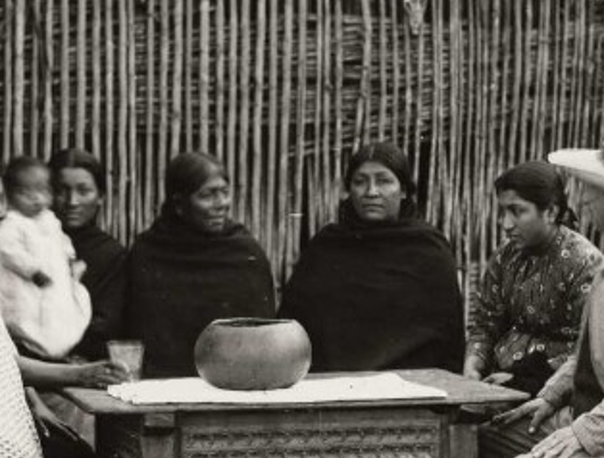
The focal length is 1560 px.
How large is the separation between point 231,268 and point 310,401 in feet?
4.59

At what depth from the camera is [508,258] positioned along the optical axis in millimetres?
5552

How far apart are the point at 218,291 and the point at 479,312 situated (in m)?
0.97

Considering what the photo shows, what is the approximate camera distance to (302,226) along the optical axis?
6.45 m

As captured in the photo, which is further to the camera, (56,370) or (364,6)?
(364,6)

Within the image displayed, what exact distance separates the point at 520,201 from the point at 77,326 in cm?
166

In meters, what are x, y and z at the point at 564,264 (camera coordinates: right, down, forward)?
(0.90, 0.12, 5.35)

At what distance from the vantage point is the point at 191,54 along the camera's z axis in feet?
20.6

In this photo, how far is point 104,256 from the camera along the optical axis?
593 cm

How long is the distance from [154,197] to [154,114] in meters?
0.33

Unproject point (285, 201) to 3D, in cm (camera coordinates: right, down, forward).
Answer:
(-7, -11, 639)

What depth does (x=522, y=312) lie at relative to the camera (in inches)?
215

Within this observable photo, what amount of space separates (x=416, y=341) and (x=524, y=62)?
4.64ft

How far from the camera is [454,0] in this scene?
635 cm

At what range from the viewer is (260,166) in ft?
20.9

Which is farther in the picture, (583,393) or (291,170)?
(291,170)

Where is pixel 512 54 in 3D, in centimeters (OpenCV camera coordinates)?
(87, -72, 643)

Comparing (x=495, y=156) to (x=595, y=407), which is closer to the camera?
(x=595, y=407)

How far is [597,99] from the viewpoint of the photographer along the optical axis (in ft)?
21.2

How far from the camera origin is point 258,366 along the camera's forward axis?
4.56m

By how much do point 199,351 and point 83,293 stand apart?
122 centimetres
